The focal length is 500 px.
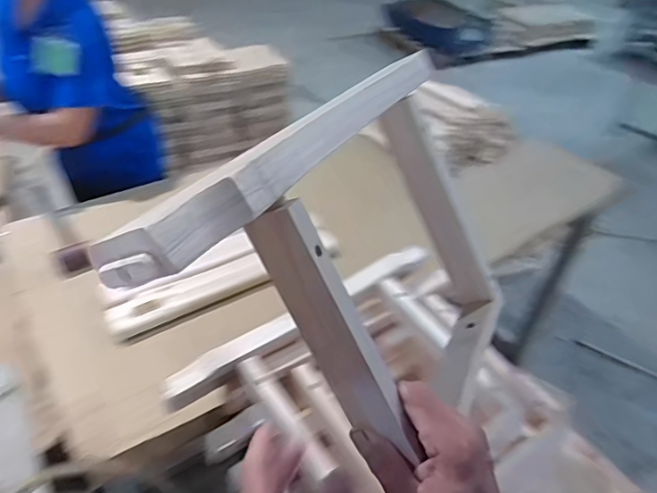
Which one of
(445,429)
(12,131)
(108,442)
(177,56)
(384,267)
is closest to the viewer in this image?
(445,429)

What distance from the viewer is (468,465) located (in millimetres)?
355

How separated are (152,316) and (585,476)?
75.7cm

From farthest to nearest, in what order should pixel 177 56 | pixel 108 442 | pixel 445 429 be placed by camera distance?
pixel 177 56, pixel 108 442, pixel 445 429

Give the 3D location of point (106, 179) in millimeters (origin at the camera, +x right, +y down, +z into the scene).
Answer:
(-642, -195, 1398)

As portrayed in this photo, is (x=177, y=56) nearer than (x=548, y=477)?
No

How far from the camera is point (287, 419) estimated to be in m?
0.643

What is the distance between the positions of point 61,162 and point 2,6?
1.385 feet

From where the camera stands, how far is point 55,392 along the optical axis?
31.19 inches

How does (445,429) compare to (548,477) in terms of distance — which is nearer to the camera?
(445,429)

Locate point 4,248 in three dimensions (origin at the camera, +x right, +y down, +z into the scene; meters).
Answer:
(-0.684, 0.005, 1.003)

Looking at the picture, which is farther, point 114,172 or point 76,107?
point 114,172

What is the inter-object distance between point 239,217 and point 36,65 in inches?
41.25

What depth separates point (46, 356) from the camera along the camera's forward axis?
0.833 meters

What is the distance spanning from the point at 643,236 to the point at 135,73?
7.053 ft

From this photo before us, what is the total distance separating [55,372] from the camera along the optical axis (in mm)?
812

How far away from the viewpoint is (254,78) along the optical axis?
2.146 metres

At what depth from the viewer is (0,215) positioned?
1255 millimetres

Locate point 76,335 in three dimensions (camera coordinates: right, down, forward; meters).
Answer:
(-0.449, 0.159, 0.856)

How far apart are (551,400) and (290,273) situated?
2.514ft

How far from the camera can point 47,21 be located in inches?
40.91

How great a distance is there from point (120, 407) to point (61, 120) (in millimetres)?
683

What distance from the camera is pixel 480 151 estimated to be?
1433 millimetres
